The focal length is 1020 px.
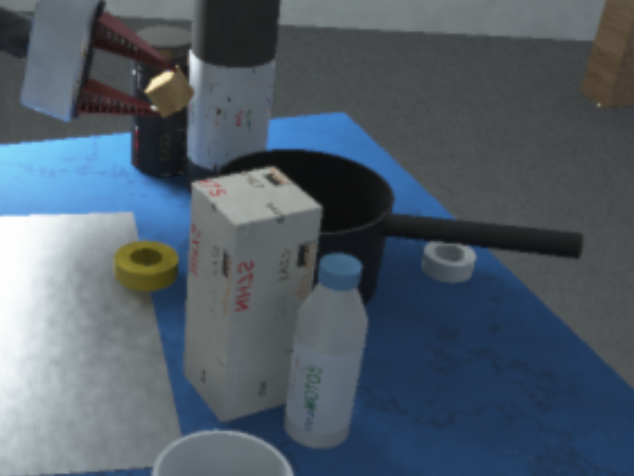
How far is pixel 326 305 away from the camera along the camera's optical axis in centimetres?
73.8

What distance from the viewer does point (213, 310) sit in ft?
2.543

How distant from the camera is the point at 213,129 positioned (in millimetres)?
1078

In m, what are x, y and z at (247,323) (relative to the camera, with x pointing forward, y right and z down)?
(0.766, -0.052, 0.064)

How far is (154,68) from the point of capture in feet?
3.575

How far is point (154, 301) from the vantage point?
944mm

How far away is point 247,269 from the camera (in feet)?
2.425

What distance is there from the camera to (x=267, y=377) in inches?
31.77

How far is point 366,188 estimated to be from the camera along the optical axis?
3.345 feet

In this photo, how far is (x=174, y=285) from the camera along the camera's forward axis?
3.186 ft
